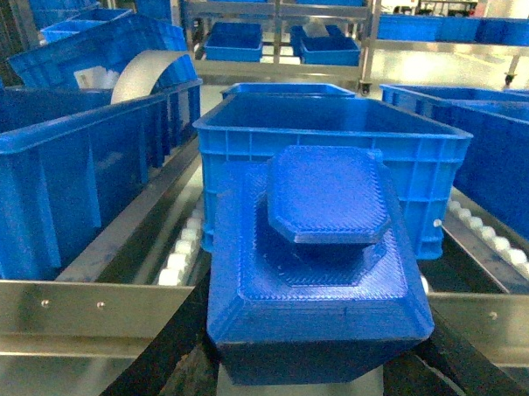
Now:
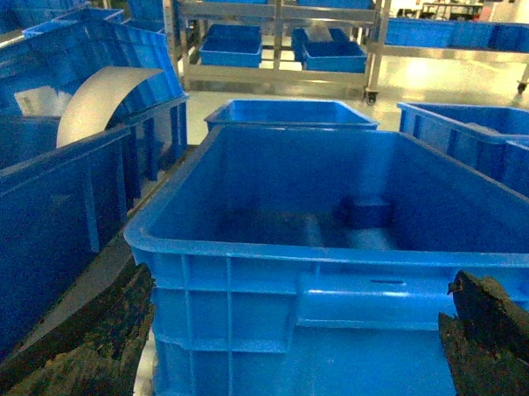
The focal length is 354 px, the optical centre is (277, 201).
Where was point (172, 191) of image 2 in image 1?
[211, 117]
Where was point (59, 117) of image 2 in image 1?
[109, 89]
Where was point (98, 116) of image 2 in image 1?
[144, 83]
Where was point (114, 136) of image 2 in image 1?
[157, 99]
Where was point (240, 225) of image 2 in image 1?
hidden
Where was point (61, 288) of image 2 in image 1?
[126, 201]
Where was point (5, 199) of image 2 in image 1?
[103, 125]
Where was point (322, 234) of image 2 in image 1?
hidden
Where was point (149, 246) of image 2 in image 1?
[208, 127]
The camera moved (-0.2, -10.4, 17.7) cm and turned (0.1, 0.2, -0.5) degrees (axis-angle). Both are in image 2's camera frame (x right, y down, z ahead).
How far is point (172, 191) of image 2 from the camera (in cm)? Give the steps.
Match in image 1: (211, 117)
Lens distortion: small
Corrected for the turn = (211, 117) rotated by (-0.1, -0.2, 0.5) degrees = (210, 117)
Shift in y = 117 − 191 = -74 px
Pixels from centre = 117 − 201 = -84 px
Depth = (focal length × move down − pixels from centre × move ahead) / shift = (354 × (-10.4) − (-84) × 17.7) / (-74) = (-3681.6 − (-1486.8)) / (-74) = -2194.8 / (-74) = 29.7 cm
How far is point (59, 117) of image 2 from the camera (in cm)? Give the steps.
Match in image 1: (109, 89)
Lens distortion: small
Corrected for the turn = (109, 89) rotated by (-0.1, -0.2, 0.5) degrees = (109, 88)
Shift in x = 109 − 59 = 50 px
Pixels from centre = 109 − 277 = -168 px
Depth = (focal length × move right − pixels from centre × move ahead) / shift = (354 × (-0.2) − (-168) × 17.7) / 50 = (-70.8 − (-2973.6)) / 50 = 2902.8 / 50 = 58.1 cm
